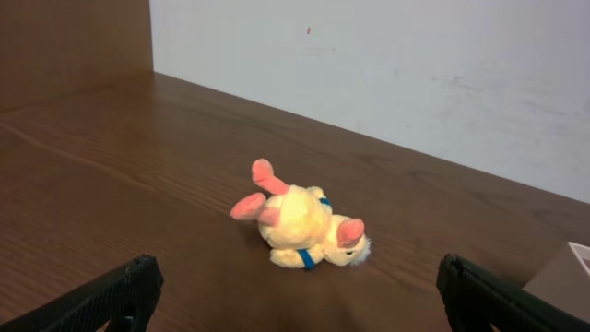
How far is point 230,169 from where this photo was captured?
0.42m

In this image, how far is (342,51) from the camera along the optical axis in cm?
54.6

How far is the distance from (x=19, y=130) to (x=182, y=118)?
0.22 meters

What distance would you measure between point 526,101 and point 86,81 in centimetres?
78.3

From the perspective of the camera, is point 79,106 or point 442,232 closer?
point 442,232

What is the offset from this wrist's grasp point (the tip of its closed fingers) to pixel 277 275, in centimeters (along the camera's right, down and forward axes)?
(-1.8, 7.2, 19.6)

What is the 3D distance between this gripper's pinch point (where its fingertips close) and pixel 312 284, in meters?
0.21

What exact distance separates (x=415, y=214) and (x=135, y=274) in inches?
15.58

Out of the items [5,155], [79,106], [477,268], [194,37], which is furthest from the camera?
[194,37]

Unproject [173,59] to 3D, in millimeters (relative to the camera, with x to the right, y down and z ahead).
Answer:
(-277, -240, 666)

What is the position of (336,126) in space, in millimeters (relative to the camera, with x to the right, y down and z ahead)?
(80, -83, 620)

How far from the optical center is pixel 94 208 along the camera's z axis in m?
0.32

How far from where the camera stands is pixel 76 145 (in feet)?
1.33

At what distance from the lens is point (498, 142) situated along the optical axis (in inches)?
21.17

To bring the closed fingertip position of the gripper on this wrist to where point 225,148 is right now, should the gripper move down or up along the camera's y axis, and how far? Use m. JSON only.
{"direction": "up", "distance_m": 0.062}

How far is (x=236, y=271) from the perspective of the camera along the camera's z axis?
0.28m

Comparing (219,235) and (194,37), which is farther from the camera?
(194,37)

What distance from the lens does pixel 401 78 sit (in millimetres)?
537

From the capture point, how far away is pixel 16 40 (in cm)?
43.9

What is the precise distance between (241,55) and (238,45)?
0.02 m

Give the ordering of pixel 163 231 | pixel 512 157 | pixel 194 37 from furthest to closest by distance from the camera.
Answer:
pixel 194 37, pixel 512 157, pixel 163 231

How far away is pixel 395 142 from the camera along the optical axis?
1.955 feet

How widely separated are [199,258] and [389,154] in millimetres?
394

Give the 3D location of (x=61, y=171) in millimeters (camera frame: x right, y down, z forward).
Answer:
(-285, 6, 357)

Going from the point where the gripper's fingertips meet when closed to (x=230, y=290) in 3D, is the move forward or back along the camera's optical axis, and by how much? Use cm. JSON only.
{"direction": "forward", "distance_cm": 17.2}

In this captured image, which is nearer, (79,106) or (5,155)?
(5,155)

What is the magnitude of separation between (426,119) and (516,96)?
143 millimetres
